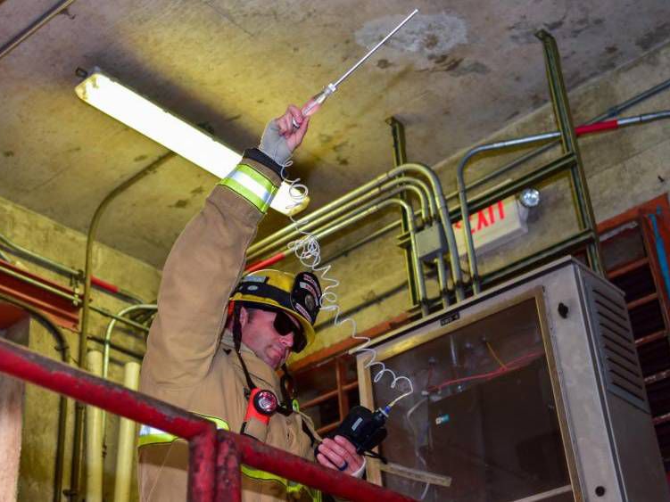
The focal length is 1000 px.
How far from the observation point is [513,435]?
442 cm

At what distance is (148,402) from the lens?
7.03ft

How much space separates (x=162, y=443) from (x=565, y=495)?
171 cm

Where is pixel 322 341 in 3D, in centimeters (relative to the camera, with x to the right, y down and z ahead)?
(-8, 60, 669)

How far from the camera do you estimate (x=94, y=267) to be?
6.91m

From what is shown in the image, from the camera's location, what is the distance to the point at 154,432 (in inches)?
132

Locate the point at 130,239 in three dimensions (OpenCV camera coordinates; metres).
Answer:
(-1.45, -0.08, 7.09)

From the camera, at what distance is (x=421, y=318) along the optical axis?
5.18 m

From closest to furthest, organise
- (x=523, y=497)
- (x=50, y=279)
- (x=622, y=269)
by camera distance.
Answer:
1. (x=523, y=497)
2. (x=622, y=269)
3. (x=50, y=279)

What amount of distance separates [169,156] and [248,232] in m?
3.20

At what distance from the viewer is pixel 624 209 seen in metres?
5.55

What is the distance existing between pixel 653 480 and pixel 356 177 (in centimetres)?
317

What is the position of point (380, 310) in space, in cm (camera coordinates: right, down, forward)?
(29, 38, 647)

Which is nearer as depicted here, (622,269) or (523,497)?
(523,497)

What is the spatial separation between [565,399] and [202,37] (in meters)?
2.75

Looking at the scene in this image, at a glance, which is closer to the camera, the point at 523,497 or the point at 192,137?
the point at 523,497

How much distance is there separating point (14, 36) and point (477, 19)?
98.2 inches

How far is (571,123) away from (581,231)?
0.72m

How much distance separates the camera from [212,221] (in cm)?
324

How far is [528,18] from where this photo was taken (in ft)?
18.2

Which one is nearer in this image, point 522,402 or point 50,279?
point 522,402

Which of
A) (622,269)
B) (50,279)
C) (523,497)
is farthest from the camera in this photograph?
(50,279)

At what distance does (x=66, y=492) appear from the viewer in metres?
5.78
